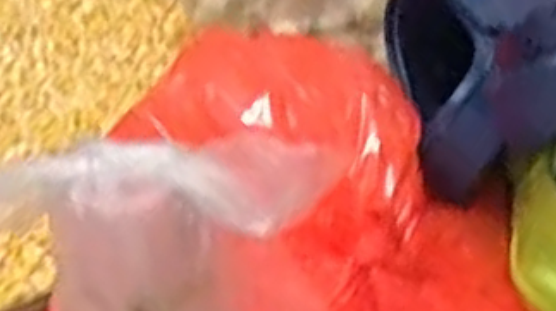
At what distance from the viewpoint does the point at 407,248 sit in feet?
1.955

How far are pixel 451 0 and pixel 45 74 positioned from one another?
1.436ft

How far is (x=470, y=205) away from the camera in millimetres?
649

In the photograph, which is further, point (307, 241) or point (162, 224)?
point (307, 241)

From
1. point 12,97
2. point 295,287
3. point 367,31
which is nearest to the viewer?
point 295,287

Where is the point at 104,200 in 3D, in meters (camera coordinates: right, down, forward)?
(-0.082, 0.021, 0.509)

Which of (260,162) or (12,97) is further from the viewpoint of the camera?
(12,97)

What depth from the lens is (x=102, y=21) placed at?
1.058 metres

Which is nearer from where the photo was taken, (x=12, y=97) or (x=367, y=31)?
(x=367, y=31)

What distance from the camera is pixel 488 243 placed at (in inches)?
24.87

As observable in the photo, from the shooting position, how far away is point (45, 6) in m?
1.077

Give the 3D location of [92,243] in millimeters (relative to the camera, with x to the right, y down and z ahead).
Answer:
(-88, 42, 516)

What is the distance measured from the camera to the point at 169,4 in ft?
3.448

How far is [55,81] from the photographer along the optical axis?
100.2cm

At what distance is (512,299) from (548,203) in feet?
0.205

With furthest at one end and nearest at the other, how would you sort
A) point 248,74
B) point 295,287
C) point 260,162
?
point 248,74 → point 295,287 → point 260,162

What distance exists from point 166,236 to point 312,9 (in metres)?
0.446

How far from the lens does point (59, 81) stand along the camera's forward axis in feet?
3.281

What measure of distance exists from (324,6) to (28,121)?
0.287 m

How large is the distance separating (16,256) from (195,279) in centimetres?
31.4

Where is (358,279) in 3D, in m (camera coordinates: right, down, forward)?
(0.044, 0.068, 0.582)

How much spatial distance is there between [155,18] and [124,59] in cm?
5.7

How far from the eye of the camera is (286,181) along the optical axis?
49.5 centimetres
